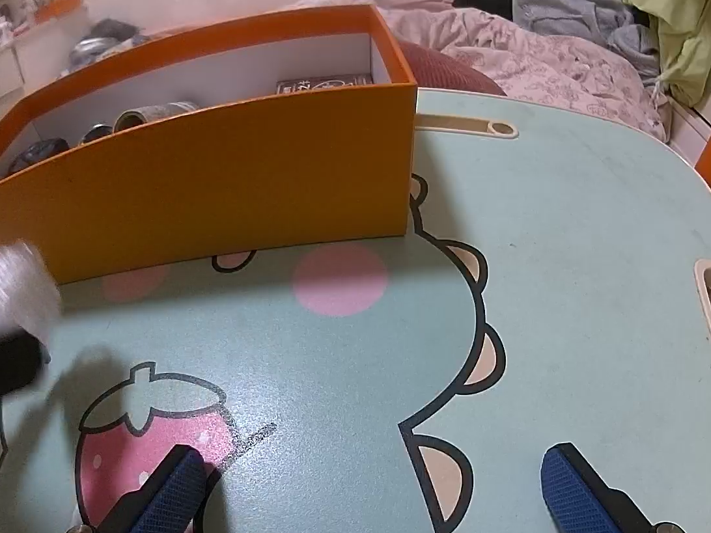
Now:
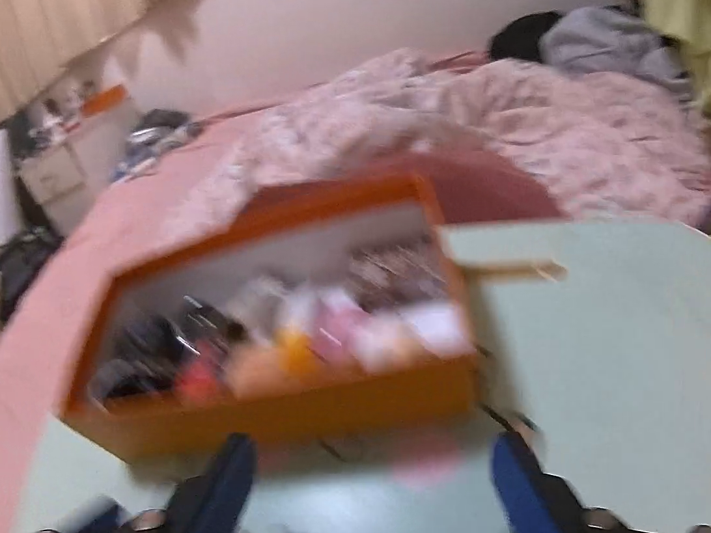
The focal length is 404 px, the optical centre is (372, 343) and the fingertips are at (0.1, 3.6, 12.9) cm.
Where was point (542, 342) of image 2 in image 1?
[493, 185]
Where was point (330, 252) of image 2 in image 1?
[258, 82]
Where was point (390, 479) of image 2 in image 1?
[290, 301]
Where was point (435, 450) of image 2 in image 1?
[354, 269]
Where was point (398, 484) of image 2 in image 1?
[300, 307]
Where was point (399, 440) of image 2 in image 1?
[308, 258]
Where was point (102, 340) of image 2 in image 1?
out of view
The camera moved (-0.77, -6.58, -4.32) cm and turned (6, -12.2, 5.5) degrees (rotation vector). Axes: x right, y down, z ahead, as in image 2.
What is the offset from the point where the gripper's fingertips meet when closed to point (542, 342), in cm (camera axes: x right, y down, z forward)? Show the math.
Match in image 1: (493, 185)
Lens distortion: too large to triangulate
Estimated depth ≈ 21.3 cm
Right of the camera ≈ 9.5 cm
Down from the camera ≈ 0.0 cm
Offset = (right, down, depth) - fingertips = (9.5, 0.0, 21.3) - (0.1, 3.6, 12.9) = (9.4, -3.6, 8.4) cm
Between the fingers? no
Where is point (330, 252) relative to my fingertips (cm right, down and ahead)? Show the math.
Match in image 1: (258, 82)
Lens distortion: too large to triangulate
Estimated depth ≈ 26.8 cm
Right of the camera = (x - centre x) · depth / focal length = (330 - 372) · 26.8 / 404 = -2.8 cm
Down from the camera = (y - centre y) · depth / focal length = (252 - 343) · 26.8 / 404 = -6.0 cm
Offset = (right, down, depth) - fingertips = (-2.8, -6.0, 26.8) - (0.1, 3.6, 12.9) = (-2.9, -9.6, 13.9) cm
Between the fingers? no
